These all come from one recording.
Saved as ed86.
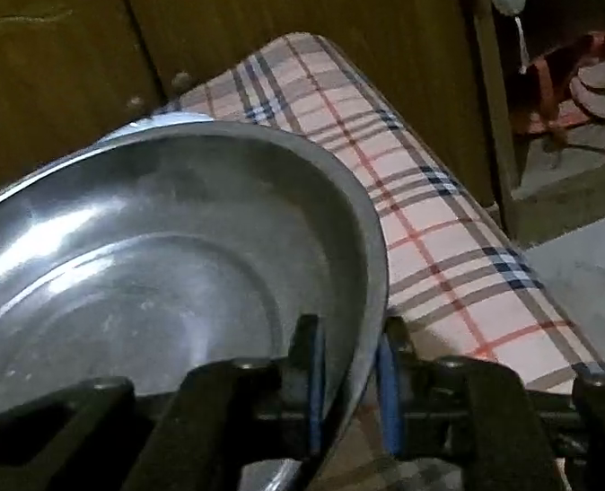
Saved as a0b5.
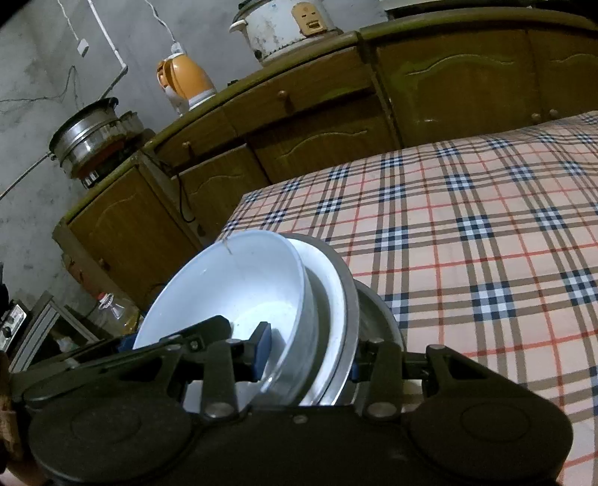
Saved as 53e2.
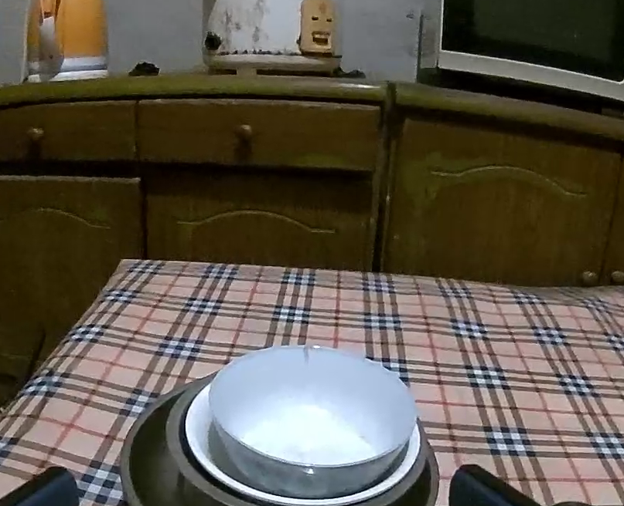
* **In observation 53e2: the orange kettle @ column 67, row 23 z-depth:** 0.931 m
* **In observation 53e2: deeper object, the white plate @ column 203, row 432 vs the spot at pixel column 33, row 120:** the spot at pixel column 33, row 120
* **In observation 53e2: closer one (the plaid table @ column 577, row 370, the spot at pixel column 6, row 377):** the plaid table @ column 577, row 370
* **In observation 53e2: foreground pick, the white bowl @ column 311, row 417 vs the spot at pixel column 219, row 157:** the white bowl @ column 311, row 417
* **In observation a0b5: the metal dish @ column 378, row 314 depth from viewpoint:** 0.215 m
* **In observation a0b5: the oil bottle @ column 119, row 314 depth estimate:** 0.953 m
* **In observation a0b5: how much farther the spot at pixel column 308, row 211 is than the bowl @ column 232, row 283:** 0.262 m
